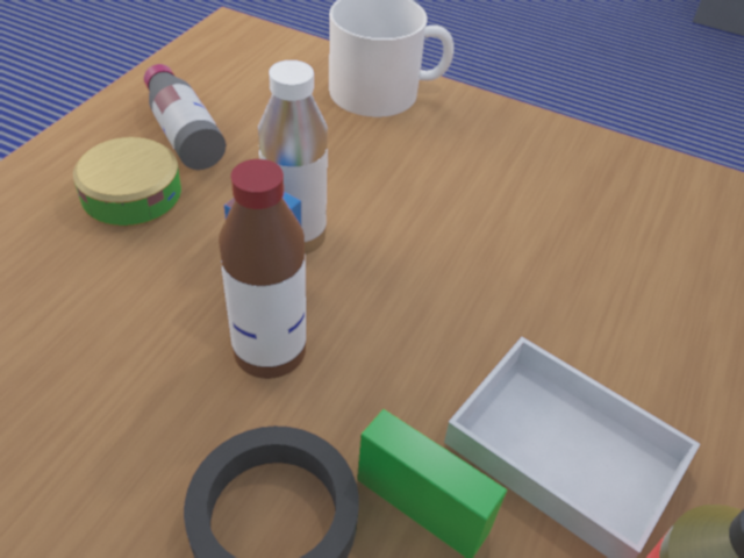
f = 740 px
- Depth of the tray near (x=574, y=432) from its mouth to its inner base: 0.9 in
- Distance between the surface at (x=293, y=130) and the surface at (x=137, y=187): 6.3 in
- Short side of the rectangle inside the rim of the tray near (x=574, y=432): 3.4 in
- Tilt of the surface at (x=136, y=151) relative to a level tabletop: 0 deg
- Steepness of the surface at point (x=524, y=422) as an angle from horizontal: 0 deg
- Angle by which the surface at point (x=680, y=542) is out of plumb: 36 deg
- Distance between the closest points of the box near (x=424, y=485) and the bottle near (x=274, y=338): 3.5 in
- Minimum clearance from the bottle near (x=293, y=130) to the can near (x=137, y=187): 3.2 in
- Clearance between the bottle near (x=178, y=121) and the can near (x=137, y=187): 0.3 in
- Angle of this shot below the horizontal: 47 deg
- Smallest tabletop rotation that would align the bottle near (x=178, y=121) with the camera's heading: 32 deg
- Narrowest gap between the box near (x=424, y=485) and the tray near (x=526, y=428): 1.3 in
